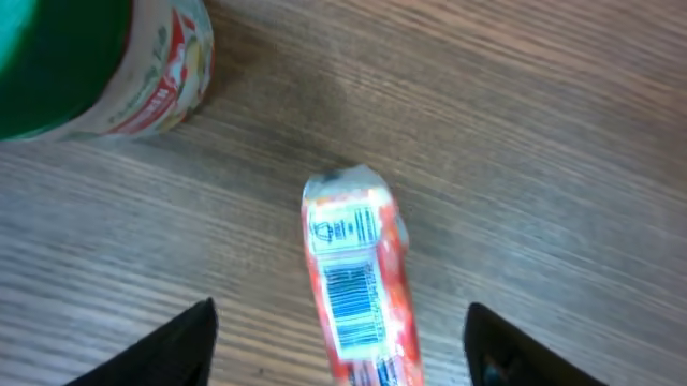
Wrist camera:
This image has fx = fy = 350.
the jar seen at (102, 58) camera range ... 7 cm
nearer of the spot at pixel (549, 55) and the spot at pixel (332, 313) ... the spot at pixel (332, 313)
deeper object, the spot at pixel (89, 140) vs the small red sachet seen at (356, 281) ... the spot at pixel (89, 140)
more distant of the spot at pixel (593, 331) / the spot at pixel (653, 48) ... the spot at pixel (593, 331)
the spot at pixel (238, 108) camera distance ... 14 cm
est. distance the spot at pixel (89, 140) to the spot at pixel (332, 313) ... 12 cm
